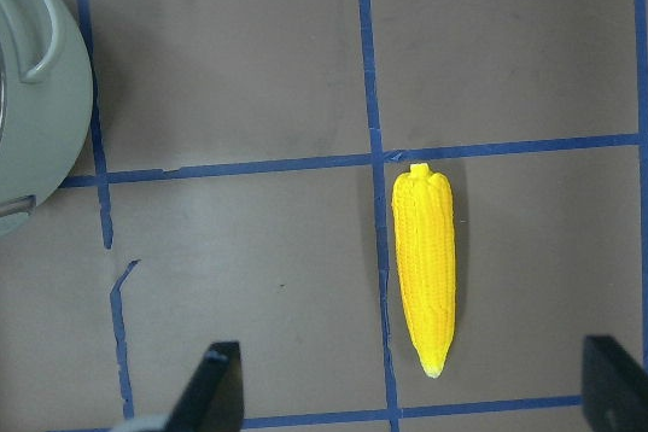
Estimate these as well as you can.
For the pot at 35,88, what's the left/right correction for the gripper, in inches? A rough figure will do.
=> 9 left
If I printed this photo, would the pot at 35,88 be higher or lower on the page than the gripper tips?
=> higher
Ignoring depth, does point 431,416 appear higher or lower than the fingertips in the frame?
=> lower
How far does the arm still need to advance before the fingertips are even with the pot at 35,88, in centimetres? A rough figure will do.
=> 23
